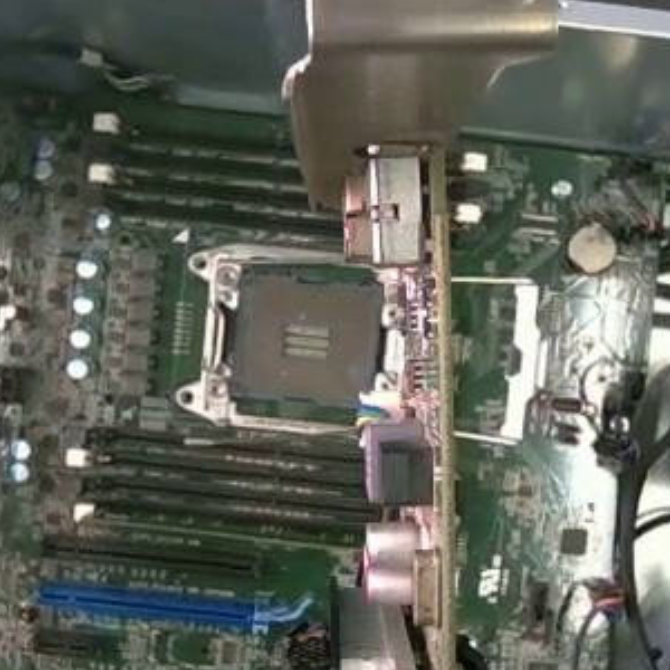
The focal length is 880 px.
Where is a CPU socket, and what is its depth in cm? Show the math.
Pixel: (302, 336)
Endpoints: (283, 429), (301, 252)
Apparent size = √((301 - 283)² + (429 - 252)²) = 178 px
True size ≈ 7.4 cm
Distance from the camera = focal length × true size / apparent size = 880 × 7.4 / 178 = 36.6 cm
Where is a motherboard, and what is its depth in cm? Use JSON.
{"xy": [157, 369], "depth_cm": 36.5}
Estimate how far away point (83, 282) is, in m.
0.363
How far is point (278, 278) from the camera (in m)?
0.362
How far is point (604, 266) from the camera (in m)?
0.360
